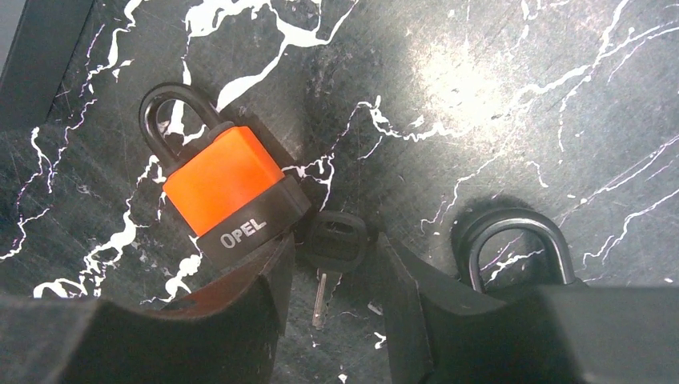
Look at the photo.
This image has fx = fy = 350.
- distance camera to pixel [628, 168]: 133 mm.
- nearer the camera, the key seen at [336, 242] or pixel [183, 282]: The key seen at [336, 242].
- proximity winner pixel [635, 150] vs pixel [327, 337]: Pixel [635, 150].
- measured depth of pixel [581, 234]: 144 mm.
